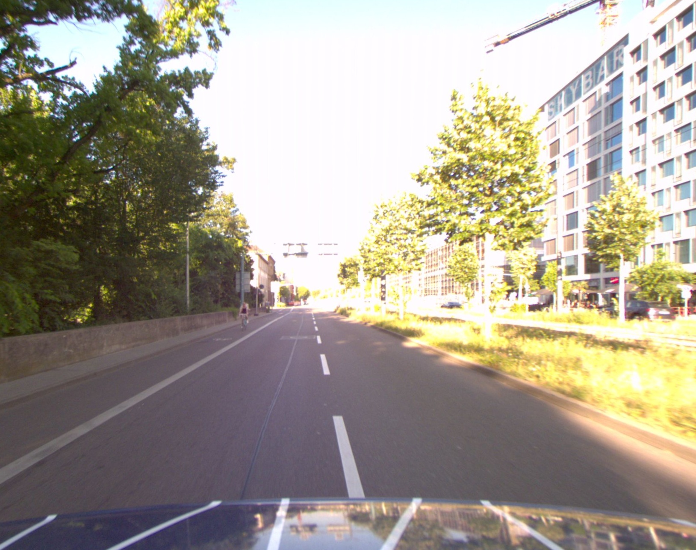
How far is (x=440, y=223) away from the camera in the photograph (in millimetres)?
11878

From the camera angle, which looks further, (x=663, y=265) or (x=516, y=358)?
(x=663, y=265)

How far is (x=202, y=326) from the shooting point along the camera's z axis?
63.0ft

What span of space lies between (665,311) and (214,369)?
28354 millimetres

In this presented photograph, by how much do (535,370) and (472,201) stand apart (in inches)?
266

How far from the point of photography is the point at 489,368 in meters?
8.33

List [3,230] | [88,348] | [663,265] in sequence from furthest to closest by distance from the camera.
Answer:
1. [663,265]
2. [88,348]
3. [3,230]

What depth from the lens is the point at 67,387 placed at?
261 inches

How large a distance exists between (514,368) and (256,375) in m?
5.25

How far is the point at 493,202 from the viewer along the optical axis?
1141cm

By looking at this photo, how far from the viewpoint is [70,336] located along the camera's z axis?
322 inches

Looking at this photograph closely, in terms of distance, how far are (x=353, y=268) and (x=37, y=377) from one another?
35834 mm

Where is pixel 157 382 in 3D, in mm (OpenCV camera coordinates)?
(-4110, 2289, 7683)

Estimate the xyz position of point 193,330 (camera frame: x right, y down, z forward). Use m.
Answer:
(-7.54, 2.66, 17.70)

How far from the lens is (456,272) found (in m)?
42.5

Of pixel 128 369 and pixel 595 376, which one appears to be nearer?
pixel 595 376

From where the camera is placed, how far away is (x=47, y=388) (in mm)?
6479

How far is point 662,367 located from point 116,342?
41.9 ft

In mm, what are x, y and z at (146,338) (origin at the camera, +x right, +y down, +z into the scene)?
(-6964, 2185, 12338)

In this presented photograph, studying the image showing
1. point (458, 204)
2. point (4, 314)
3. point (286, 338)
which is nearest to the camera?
point (4, 314)

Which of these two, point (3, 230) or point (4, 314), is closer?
point (4, 314)

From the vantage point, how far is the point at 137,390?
6.94 metres

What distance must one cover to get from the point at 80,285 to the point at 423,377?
32.1ft
